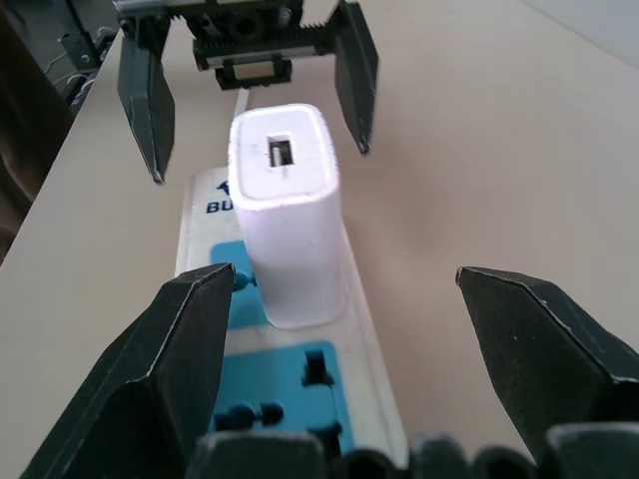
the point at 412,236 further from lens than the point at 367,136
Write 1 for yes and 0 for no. 1
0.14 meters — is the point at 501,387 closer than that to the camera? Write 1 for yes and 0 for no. 1
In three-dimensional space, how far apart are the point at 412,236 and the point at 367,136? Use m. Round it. 0.06 meters
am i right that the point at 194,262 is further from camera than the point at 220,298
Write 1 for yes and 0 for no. 1
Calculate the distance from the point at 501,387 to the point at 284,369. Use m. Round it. 0.05 meters
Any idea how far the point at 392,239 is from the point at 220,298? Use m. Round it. 0.10 meters
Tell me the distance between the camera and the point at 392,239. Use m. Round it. 0.18 meters
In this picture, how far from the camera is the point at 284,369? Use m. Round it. 0.10 meters
